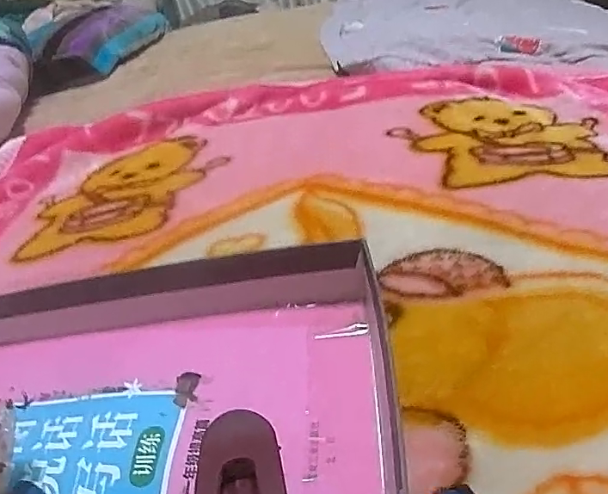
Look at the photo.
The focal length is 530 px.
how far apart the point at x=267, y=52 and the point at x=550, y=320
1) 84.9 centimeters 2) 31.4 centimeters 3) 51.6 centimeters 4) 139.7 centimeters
1
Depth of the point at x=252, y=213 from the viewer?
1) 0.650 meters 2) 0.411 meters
2
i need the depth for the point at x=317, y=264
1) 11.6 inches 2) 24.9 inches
1
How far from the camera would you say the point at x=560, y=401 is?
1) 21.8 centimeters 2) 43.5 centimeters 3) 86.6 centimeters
1
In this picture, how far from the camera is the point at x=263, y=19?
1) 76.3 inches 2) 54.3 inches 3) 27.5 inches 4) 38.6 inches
2
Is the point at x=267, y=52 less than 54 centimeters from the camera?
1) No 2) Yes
1
